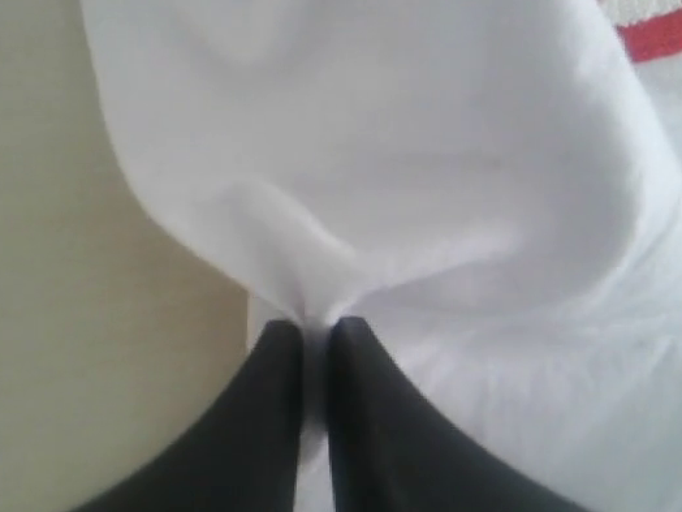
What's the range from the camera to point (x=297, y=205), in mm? 158 mm
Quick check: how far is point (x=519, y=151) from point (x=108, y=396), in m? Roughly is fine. 0.12 m
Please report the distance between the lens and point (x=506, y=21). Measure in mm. 167 mm
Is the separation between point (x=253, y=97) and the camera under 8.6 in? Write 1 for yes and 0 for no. 1
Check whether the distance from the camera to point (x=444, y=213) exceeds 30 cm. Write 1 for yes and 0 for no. 0
